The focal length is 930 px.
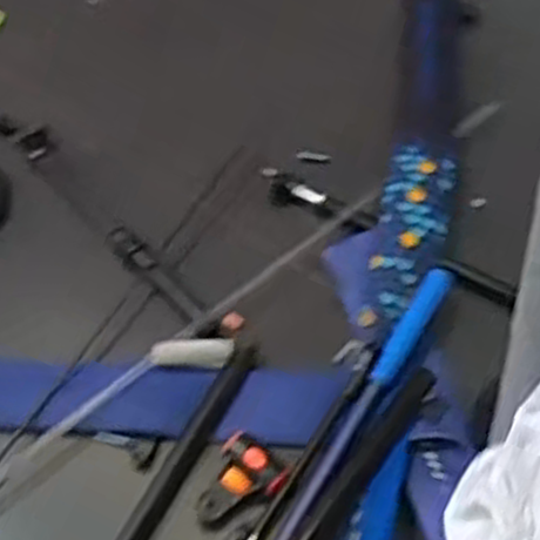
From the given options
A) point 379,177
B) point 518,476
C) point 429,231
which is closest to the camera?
point 518,476

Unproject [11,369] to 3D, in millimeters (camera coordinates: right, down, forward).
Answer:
(-206, 79, 722)

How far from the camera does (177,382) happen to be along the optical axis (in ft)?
2.293

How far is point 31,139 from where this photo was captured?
2.697 feet

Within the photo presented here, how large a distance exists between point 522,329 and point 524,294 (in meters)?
0.022

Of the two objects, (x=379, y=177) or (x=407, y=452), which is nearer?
(x=407, y=452)

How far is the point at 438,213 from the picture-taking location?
2.546 ft

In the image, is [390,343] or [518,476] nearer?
[518,476]

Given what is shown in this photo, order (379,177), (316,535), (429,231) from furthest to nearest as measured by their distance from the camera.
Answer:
(379,177)
(429,231)
(316,535)

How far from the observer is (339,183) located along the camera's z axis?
2.775ft

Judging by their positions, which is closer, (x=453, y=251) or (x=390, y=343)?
(x=390, y=343)

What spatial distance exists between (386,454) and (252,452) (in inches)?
3.90

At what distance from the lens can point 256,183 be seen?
83.3cm

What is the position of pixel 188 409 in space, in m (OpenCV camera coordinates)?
(-0.061, 0.105, 0.691)

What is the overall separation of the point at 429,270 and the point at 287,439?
0.179 m

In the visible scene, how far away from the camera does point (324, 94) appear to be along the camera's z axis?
875 millimetres

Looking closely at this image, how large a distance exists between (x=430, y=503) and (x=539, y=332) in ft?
0.561

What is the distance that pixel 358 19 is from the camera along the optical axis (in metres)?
1.142

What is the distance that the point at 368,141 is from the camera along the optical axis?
33.89 inches

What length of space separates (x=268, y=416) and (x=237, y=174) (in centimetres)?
24.3

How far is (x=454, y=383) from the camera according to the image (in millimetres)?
735

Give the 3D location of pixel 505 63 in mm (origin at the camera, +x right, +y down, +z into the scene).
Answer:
(226, -198, 923)
